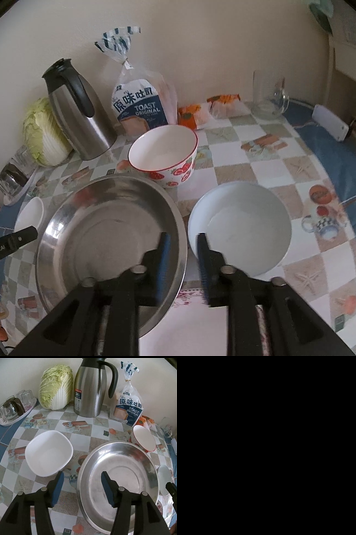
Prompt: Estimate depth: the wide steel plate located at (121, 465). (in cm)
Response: 21 cm

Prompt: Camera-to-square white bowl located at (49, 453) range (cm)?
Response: 23 cm

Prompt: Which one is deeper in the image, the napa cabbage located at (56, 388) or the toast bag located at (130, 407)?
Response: the toast bag

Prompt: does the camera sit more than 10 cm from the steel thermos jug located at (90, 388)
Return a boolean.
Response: true

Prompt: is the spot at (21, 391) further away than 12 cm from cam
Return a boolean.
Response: true

